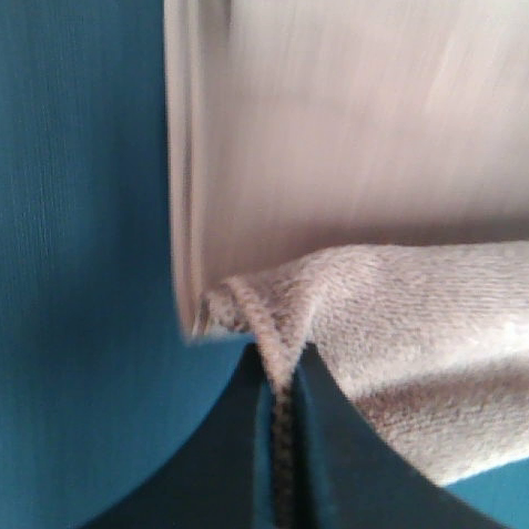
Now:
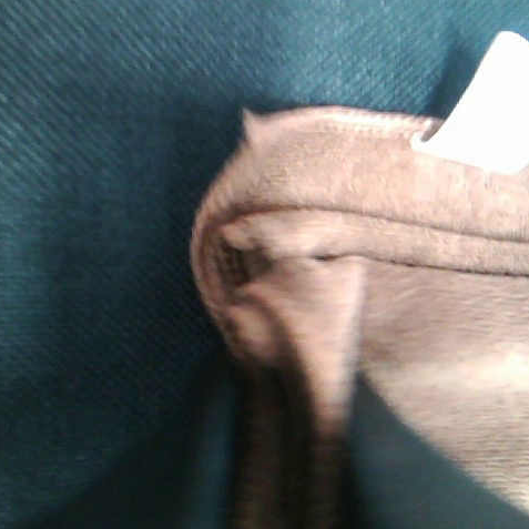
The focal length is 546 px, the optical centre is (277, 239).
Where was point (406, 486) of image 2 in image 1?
on the gripper
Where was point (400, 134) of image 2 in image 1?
out of view
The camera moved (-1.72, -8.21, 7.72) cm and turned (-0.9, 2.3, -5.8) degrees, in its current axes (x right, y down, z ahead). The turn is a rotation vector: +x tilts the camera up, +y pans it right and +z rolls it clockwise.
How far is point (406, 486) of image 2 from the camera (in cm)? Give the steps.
In image 1: it moves with the camera, so can't triangulate
Depth by eye ≈ 6.8 cm
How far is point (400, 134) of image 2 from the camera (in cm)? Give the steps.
In image 1: out of view, so can't triangulate
Depth by eye ≈ 12.8 cm
